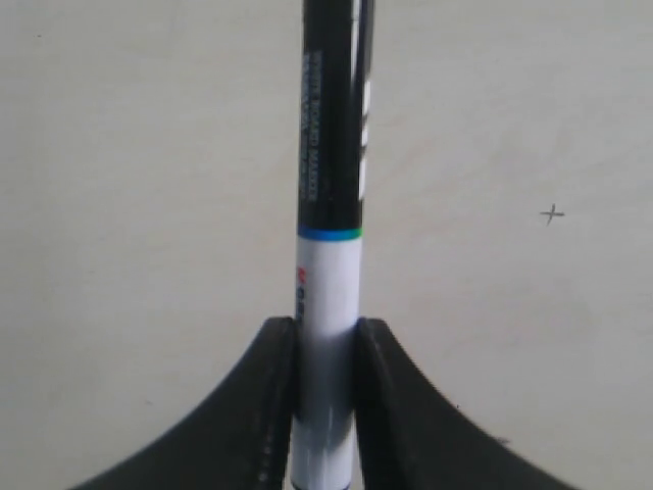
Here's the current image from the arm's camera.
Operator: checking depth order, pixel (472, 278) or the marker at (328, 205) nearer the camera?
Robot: the marker at (328, 205)
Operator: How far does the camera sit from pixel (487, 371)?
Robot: 22.1 centimeters
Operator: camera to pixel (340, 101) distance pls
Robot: 9.7 centimeters
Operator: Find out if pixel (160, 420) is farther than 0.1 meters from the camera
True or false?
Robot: true
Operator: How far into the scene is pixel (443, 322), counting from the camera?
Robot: 22.3 centimeters
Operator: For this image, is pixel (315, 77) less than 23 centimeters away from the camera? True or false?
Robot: true
